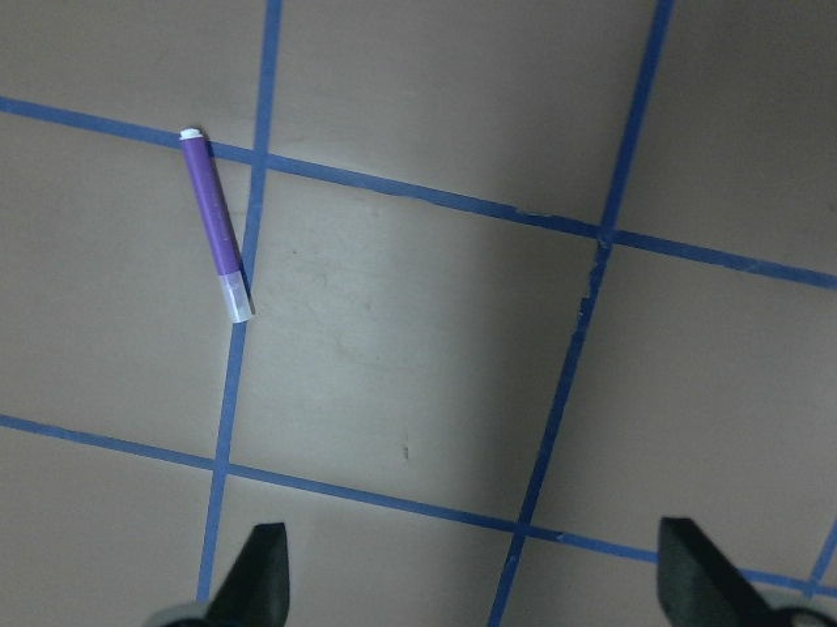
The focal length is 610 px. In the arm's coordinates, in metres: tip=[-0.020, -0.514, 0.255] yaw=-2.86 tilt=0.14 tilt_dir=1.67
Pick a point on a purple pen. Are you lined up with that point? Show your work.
Purple pen: at (192, 143)
Where the gripper would land: (451, 295)
Offset right in the picture ≈ -0.169 m
Offset up in the picture ≈ 0.110 m
Picture right, in the arm's axes = (cos(yaw), sin(yaw)) = (cos(-2.86), sin(-2.86)) = (-0.961, -0.278)
Picture up, in the arm's axes = (-sin(yaw), cos(yaw)) = (0.278, -0.961)
Move = offset right × picture right + offset up × picture up = -0.169 × (-0.961, -0.278) + 0.110 × (0.278, -0.961) = (0.193, -0.059) m
Target = tip + move = (-0.020, -0.514) + (0.193, -0.059) = (0.173, -0.573) m
Distance to move = √(0.193² + (-0.059)²) = 0.202 m
Lined up (within 0.02 m)? 0.202 ≥ 0.02, so no
